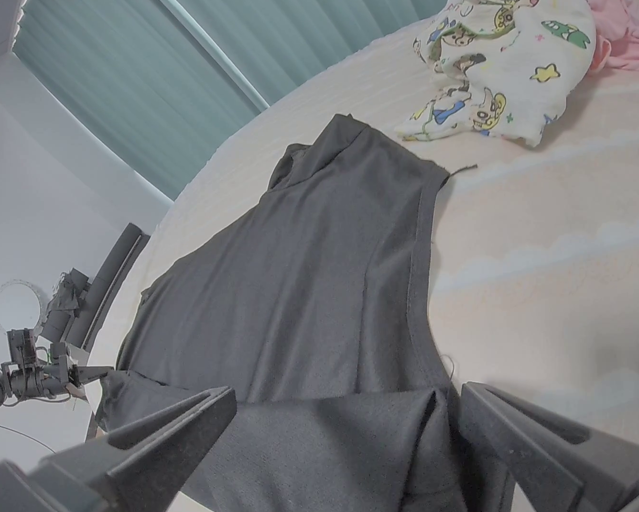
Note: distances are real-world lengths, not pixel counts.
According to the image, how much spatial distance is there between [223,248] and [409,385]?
31.2 centimetres

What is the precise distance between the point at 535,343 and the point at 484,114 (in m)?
0.19

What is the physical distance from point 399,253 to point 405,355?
0.209 feet

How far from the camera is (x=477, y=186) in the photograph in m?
0.15

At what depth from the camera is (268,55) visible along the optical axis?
1.24 m

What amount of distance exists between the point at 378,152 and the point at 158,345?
39.5cm

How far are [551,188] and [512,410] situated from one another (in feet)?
0.47

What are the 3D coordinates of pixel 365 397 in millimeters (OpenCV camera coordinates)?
(22, 69, 109)

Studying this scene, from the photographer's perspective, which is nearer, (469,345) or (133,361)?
(469,345)

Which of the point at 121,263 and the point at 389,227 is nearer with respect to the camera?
the point at 389,227

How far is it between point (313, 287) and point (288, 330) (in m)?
0.04

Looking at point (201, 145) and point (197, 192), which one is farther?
point (201, 145)

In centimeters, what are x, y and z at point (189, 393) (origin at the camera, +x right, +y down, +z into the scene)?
(-13.2, 13.4, 21.2)

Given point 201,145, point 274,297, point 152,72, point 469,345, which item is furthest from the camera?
point 201,145

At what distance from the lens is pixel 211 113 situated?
159.3 centimetres

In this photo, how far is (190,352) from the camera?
25.7 cm

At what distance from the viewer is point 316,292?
0.19 m

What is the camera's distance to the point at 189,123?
166.9 centimetres

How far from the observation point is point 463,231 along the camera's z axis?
0.14 m

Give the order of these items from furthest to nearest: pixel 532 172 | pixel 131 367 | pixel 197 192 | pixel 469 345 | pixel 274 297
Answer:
pixel 197 192, pixel 131 367, pixel 274 297, pixel 532 172, pixel 469 345

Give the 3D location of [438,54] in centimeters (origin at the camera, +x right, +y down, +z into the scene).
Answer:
(14.7, -26.1, 24.5)

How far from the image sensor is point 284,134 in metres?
0.58

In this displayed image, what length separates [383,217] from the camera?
0.19 meters
